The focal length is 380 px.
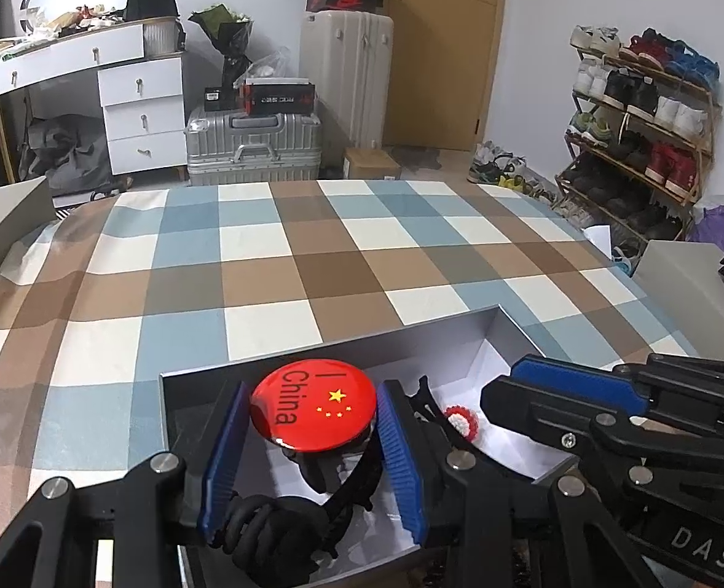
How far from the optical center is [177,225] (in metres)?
0.353

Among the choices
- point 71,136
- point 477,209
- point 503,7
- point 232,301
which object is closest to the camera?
point 232,301

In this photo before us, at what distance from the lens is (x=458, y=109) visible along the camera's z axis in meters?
2.085

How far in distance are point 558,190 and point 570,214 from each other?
242 millimetres

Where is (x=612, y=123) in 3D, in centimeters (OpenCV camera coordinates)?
(111.4, -72.6, 125.4)

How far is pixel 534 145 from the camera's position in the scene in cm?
185.8

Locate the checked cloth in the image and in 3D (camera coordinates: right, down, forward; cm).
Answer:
[312,271], at (-4.2, -1.9, 32.0)

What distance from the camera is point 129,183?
4.454 feet

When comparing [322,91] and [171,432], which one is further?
[322,91]

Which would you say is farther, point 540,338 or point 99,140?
point 99,140

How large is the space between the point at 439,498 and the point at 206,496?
1.96 inches

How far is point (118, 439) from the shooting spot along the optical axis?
0.551ft

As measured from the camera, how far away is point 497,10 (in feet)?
5.615

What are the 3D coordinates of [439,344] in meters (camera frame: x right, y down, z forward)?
(0.043, 0.027, 0.203)

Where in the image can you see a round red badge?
[312, 407]

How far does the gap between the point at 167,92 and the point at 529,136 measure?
184.1 cm

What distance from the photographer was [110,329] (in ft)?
0.753

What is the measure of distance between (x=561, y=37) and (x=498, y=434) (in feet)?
6.916

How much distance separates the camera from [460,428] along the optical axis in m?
0.200
